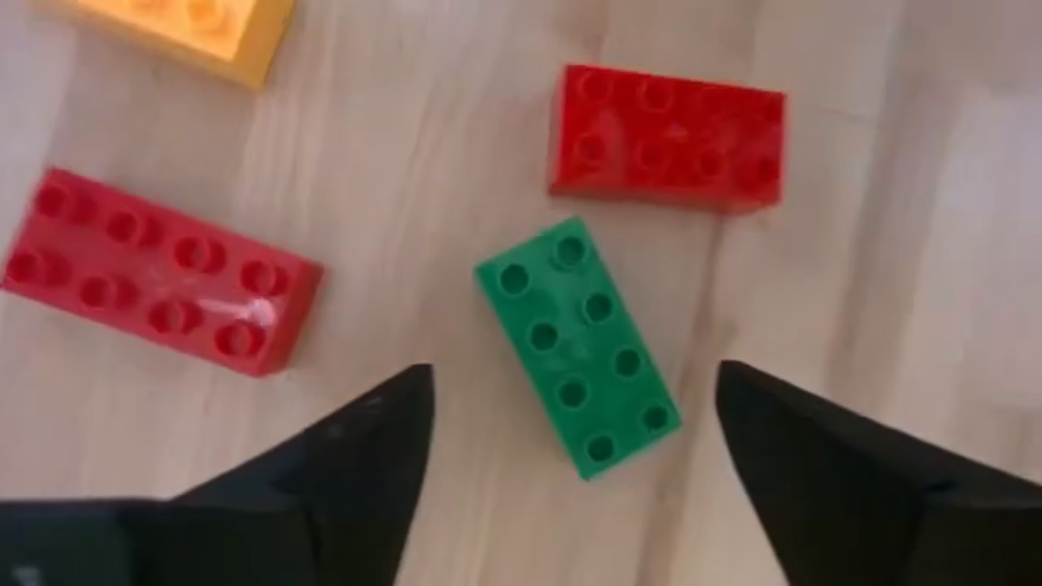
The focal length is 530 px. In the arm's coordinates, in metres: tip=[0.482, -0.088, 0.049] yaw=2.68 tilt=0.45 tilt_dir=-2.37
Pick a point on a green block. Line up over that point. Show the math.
Green block: at (580, 345)
Where the gripper would land: (548, 379)
Error right in the picture ~ 0.008 m
Error up in the picture ~ 0.008 m
Picture right, in the arm's axes = (cos(yaw), sin(yaw)) = (cos(2.68), sin(2.68)) = (-0.895, 0.445)
Picture up, in the arm's axes = (-sin(yaw), cos(yaw)) = (-0.445, -0.895)
Move = error right * picture right + error up * picture up = 0.008 * (-0.895, 0.445) + 0.008 * (-0.445, -0.895) = (-0.011, -0.004) m
Target = tip + move = (0.482, -0.088) + (-0.011, -0.004) = (0.471, -0.092) m
Length of the move = sqrt((-0.011)**2 + (-0.004)**2) = 0.012 m
Lined up to begin with (within 0.02 m)? 0.012 < 0.02, so yes
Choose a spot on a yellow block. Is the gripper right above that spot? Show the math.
Yellow block: at (186, 25)
Where the gripper would land: (548, 379)
Error right in the picture ~ -0.090 m
Error up in the picture ~ 0.086 m
Picture right, in the arm's axes = (cos(yaw), sin(yaw)) = (cos(2.68), sin(2.68)) = (-0.895, 0.445)
Picture up, in the arm's axes = (-sin(yaw), cos(yaw)) = (-0.445, -0.895)
Move = error right * picture right + error up * picture up = -0.090 * (-0.895, 0.445) + 0.086 * (-0.445, -0.895) = (0.042, -0.117) m
Target = tip + move = (0.482, -0.088) + (0.042, -0.117) = (0.524, -0.205) m
Length of the move = sqrt(0.042**2 + (-0.117)**2) = 0.124 m
Lined up (within 0.02 m)? 0.124 >= 0.02, so no
